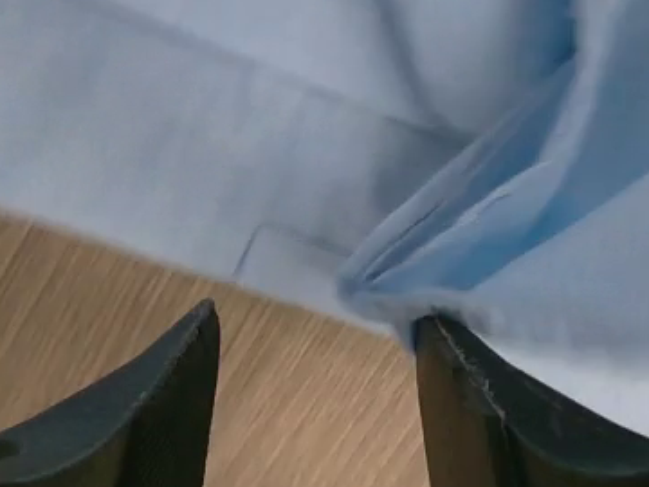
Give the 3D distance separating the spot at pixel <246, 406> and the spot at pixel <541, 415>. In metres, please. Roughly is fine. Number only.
0.15
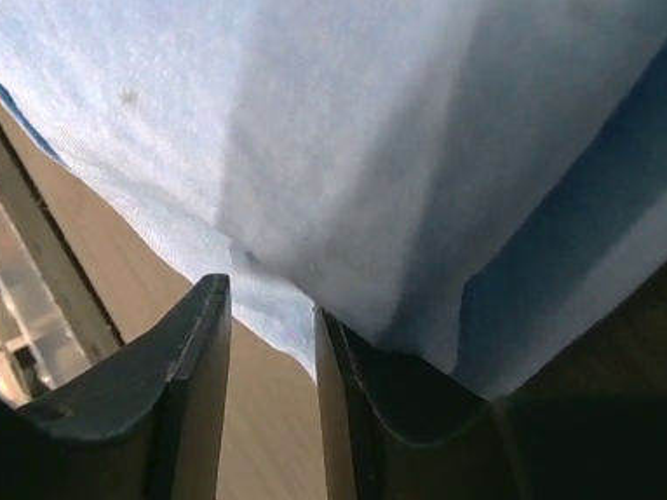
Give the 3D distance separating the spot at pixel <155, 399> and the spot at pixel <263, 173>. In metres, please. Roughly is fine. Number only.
0.04
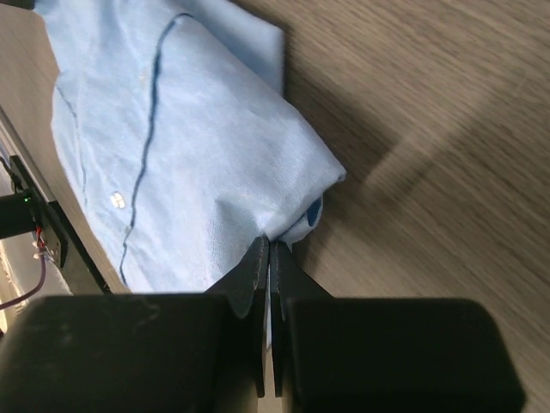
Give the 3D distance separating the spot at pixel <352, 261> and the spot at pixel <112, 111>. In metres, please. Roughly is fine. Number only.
0.17
